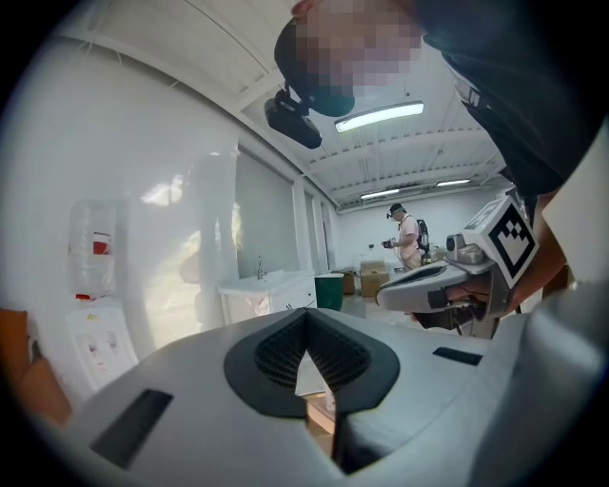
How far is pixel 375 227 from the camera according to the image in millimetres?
5021

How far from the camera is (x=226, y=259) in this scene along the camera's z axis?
1336 millimetres

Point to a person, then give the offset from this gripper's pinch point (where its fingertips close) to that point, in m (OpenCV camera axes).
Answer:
(408, 233), offset (1.469, -0.160, 1.651)

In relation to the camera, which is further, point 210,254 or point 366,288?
point 366,288

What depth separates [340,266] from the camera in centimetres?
513.2

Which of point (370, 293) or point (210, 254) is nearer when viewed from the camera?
point (210, 254)

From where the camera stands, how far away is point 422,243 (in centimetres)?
169.7

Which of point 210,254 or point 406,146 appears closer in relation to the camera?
point 210,254

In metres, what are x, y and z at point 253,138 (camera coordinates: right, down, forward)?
(-0.753, -1.536, 1.807)

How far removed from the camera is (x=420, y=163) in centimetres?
293.5

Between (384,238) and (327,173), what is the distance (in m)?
3.20

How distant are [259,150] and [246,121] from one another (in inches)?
21.33

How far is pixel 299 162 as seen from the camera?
267.6cm

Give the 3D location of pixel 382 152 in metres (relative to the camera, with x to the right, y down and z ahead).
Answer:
(1.581, -1.797, 2.426)

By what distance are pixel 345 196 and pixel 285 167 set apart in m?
2.87

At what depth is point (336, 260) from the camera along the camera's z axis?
4.89m

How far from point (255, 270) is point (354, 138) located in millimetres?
2860

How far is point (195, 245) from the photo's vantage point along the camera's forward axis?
41.81 inches
